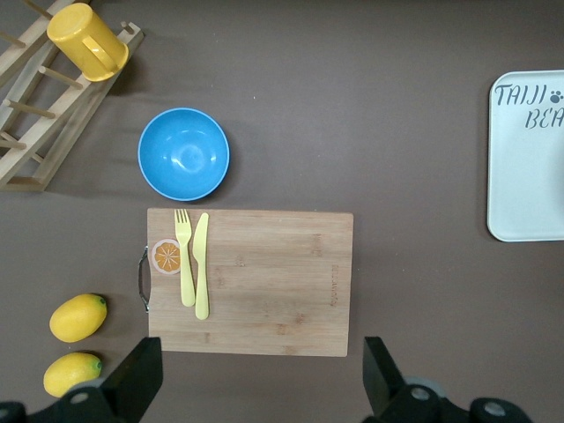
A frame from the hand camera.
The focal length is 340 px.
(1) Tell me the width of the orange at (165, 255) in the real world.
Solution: 4.5 centimeters
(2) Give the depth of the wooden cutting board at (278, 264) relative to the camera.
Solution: 55.2 centimeters
